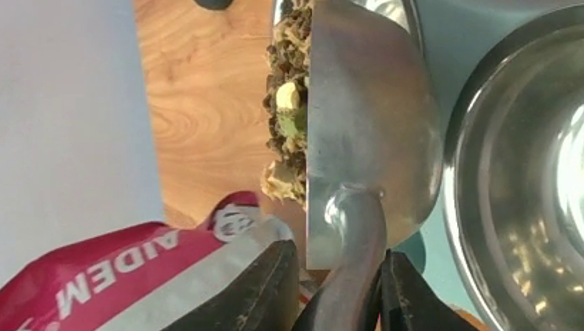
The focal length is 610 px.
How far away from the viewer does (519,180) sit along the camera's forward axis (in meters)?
0.235

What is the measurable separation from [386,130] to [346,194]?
22 mm

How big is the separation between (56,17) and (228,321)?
78.9cm

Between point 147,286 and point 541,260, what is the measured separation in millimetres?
252

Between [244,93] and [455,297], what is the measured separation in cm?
32.7

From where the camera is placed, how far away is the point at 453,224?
0.237 m

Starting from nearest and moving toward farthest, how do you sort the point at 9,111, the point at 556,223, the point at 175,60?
the point at 556,223 → the point at 175,60 → the point at 9,111

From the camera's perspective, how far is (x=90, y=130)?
0.831 metres

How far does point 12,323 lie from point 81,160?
48.3 cm

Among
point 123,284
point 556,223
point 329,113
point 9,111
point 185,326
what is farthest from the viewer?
point 9,111

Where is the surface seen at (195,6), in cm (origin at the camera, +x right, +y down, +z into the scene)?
(-8.9, -15.1, 60.0)

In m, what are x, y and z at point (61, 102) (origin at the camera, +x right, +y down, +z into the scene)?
(-0.288, -0.080, 0.814)

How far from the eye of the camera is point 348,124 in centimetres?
16.0

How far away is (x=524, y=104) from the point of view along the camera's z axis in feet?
0.712

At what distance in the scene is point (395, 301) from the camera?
104 millimetres

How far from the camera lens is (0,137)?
788mm

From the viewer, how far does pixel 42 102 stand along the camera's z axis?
0.805 meters

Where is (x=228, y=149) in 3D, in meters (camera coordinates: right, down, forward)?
(-0.057, -0.015, 0.583)

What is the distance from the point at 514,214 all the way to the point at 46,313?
0.275m

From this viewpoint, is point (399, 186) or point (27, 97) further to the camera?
point (27, 97)

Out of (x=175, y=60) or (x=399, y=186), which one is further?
(x=175, y=60)

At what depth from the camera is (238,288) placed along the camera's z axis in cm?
11.4

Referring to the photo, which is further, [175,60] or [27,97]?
[27,97]
